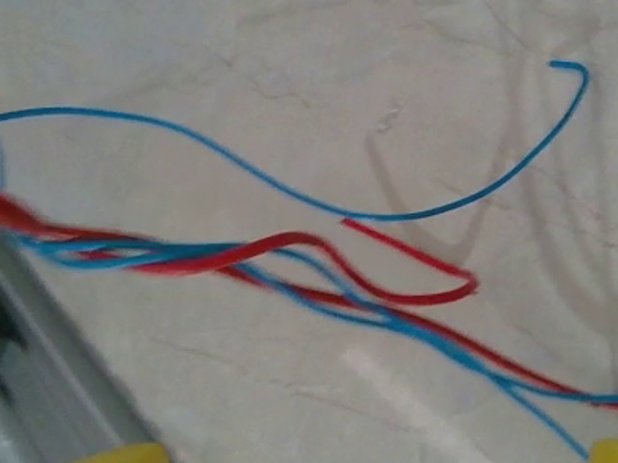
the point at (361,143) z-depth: 0.225 m
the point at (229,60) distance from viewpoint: 0.274 m
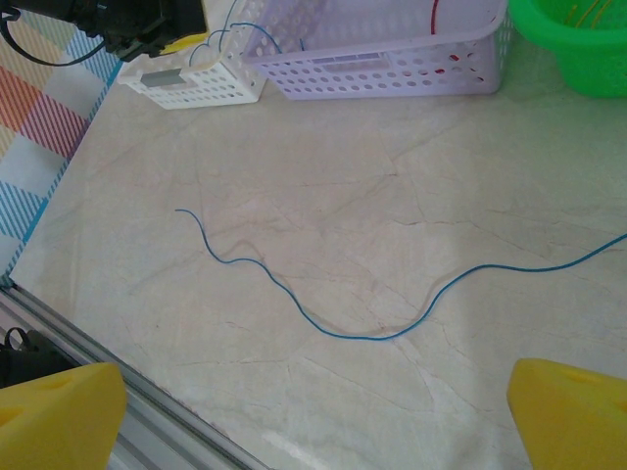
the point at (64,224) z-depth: 0.630 m
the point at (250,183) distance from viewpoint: 0.450 m
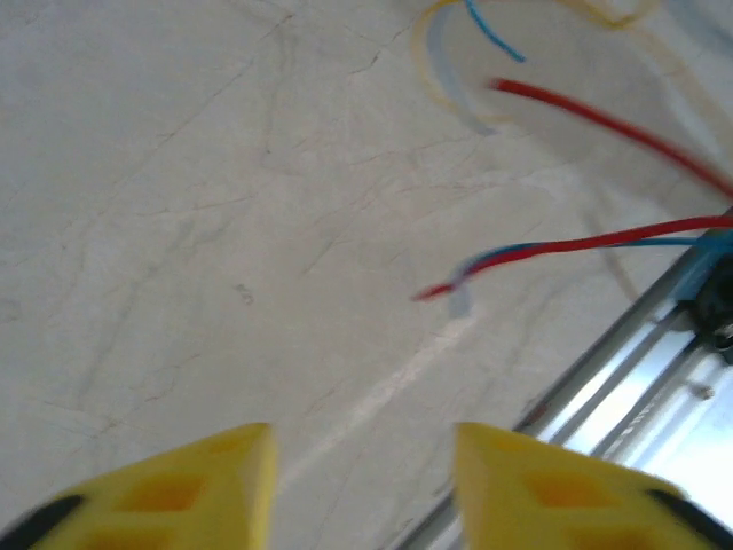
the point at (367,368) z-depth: 0.258 m
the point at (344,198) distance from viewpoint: 0.258 m
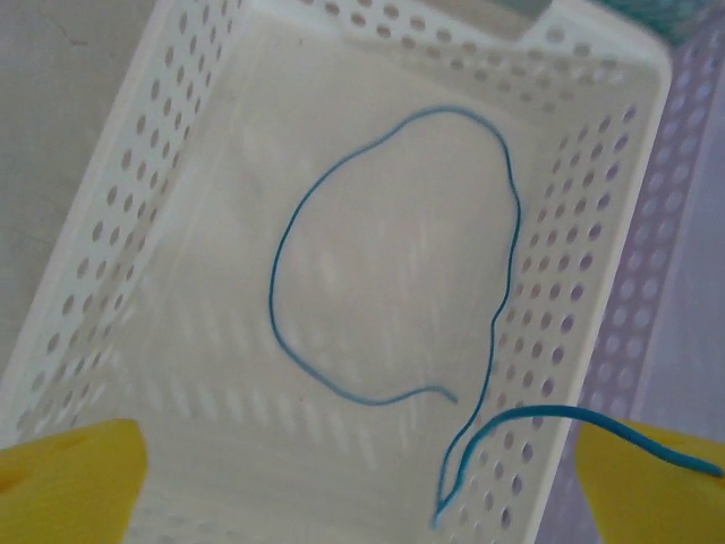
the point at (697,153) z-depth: 0.205 m
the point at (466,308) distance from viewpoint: 0.260 m
